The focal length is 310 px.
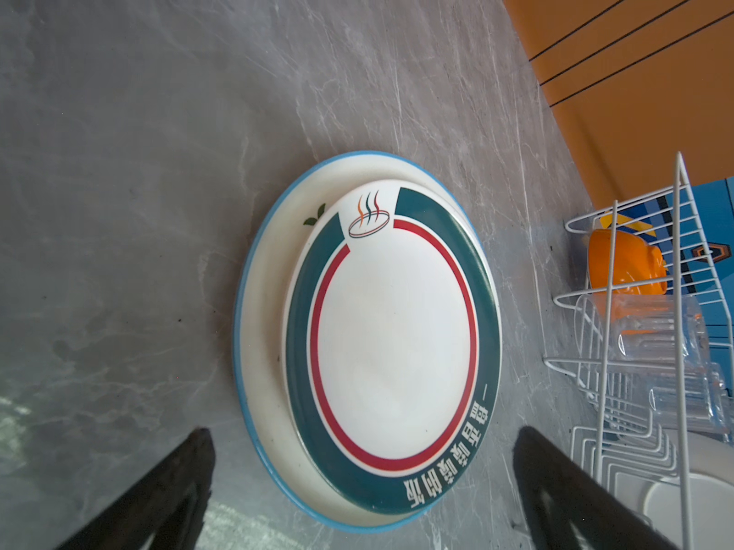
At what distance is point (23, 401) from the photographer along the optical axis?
108 millimetres

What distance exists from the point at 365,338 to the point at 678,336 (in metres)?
0.258

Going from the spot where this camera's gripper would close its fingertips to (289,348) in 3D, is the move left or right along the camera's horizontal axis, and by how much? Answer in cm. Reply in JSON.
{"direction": "left", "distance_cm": 3.5}

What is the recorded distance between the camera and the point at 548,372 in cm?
34.7

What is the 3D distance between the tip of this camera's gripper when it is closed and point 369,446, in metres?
0.092

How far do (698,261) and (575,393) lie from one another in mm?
386

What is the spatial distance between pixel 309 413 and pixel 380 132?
0.184 meters

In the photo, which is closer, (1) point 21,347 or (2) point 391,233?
(1) point 21,347

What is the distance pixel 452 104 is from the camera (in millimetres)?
290

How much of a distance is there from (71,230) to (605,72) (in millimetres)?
583

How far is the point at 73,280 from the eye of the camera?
119 mm

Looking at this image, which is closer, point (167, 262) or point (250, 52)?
point (167, 262)

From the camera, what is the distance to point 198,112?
0.152 m

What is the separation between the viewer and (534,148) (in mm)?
393

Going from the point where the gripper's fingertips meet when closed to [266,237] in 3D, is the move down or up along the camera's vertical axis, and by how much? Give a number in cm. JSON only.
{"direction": "up", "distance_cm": 6.6}

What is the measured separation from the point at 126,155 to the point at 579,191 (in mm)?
558

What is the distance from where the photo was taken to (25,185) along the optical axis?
11.3 cm

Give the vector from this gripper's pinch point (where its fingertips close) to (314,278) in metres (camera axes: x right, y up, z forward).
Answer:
(-0.026, 0.048, 0.065)

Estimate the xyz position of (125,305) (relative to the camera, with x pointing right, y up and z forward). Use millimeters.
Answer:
(-100, -12, 127)

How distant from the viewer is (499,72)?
356 mm

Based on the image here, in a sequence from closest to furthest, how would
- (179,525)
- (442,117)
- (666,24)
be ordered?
(179,525) < (442,117) < (666,24)

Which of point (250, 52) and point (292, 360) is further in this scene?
point (250, 52)

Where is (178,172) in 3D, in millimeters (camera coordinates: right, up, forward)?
(-89, 45, 144)

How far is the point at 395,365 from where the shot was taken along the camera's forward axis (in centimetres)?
20.4

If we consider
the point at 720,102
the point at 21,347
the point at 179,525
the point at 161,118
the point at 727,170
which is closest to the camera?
the point at 179,525

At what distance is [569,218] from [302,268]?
1.423 feet

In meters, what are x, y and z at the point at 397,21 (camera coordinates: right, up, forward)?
(0.026, 0.199, 0.255)
